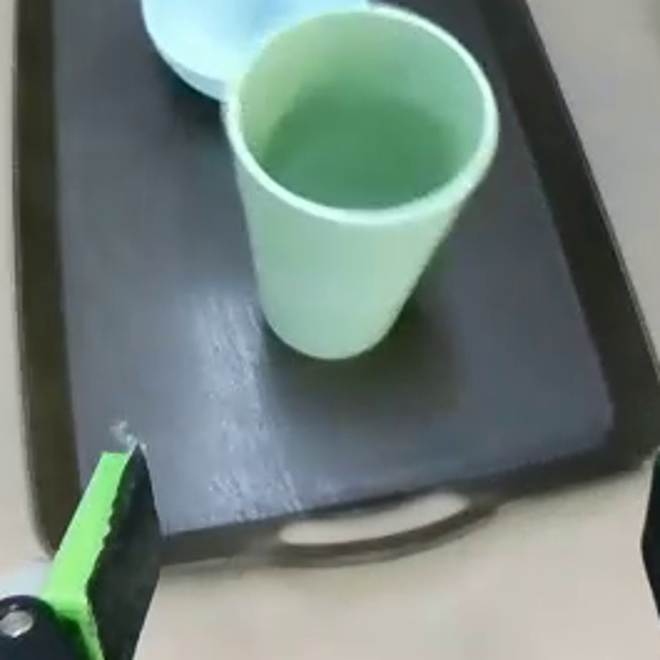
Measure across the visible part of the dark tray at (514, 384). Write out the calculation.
Real size ≈ 28.7 cm
Opposite edges: (19, 233), (592, 181)
Size in pixels = √((592 − 19)² + (233 − 181)²) = 575 px
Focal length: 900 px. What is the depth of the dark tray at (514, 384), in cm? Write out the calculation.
Distance from the camera = focal length × real size / size in pixels = 900 × 28.7 / 575 = 44.9 cm
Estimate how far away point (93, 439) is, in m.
0.384
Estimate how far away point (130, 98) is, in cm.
47.3
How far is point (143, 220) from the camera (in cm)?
43.9
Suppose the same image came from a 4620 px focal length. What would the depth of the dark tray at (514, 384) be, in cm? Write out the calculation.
Distance from the camera = focal length × real size / size in pixels = 4620 × 28.7 / 575 = 230.6 cm
